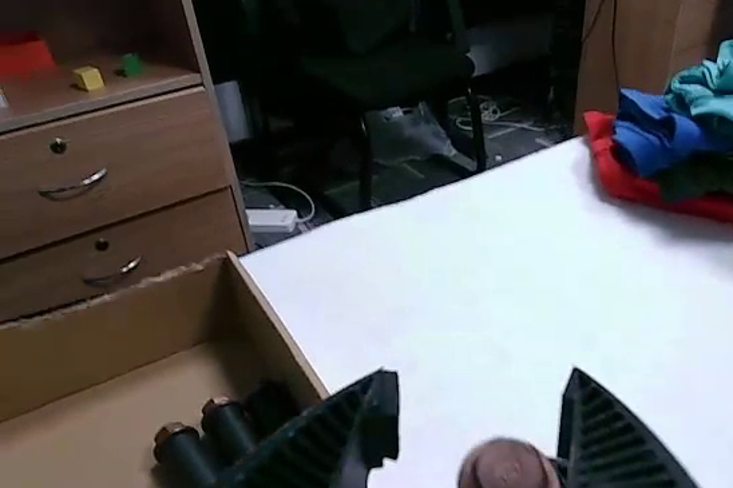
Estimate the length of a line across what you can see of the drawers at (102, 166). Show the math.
Physical size ~ 19.2 cm
Endpoints: (87, 114), (119, 220)
Apparent size = sqrt((119 - 87)**2 + (220 - 114)**2) = 111 px
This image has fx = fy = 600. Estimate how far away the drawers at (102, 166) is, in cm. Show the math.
Distance from the camera = focal length * physical size / apparent size = 600 * 19.2 / 111 = 103.8 cm
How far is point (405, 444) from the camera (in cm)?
30.1
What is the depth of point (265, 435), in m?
0.29
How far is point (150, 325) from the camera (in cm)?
33.3
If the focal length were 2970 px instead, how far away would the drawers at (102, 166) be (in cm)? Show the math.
Distance from the camera = focal length * physical size / apparent size = 2970 * 19.2 / 111 = 513.7 cm
